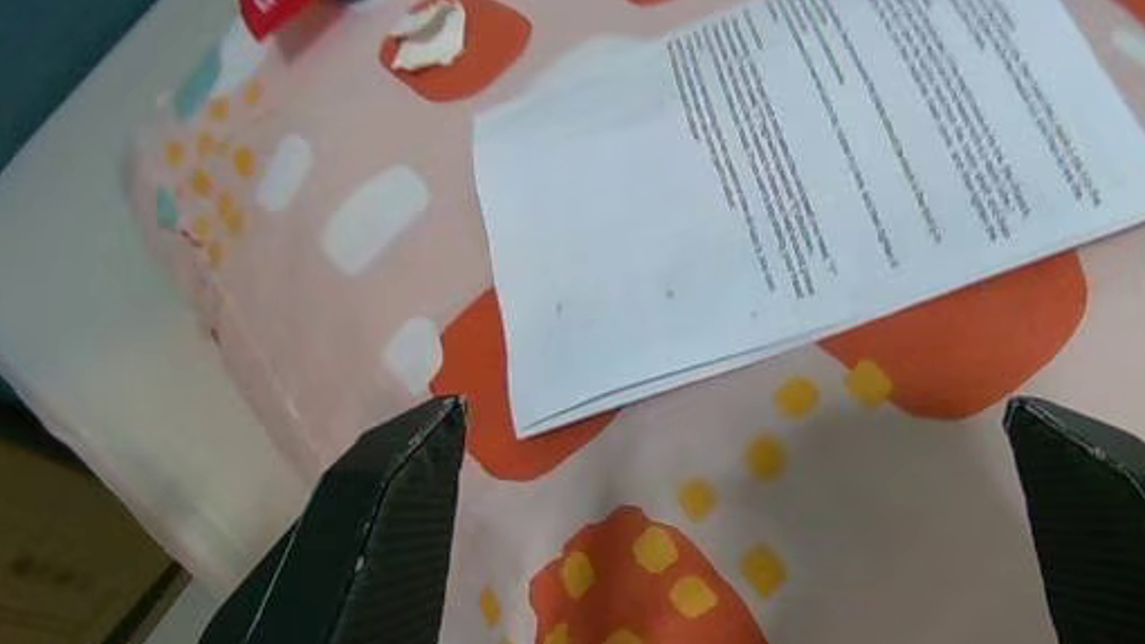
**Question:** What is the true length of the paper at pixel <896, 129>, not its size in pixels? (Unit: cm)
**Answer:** 16.9

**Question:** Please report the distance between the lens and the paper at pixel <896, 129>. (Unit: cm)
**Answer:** 23.0

